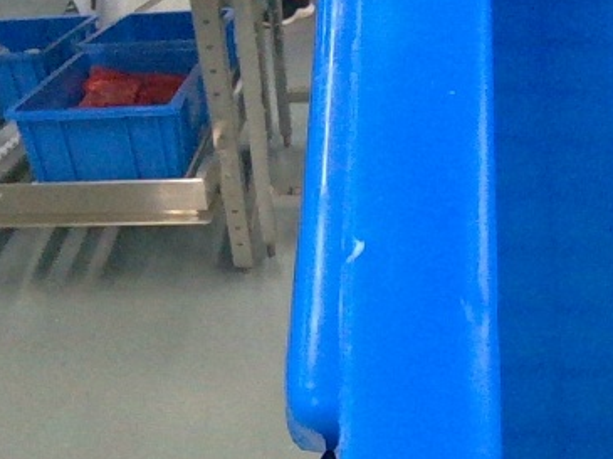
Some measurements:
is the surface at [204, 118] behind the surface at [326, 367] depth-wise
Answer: yep
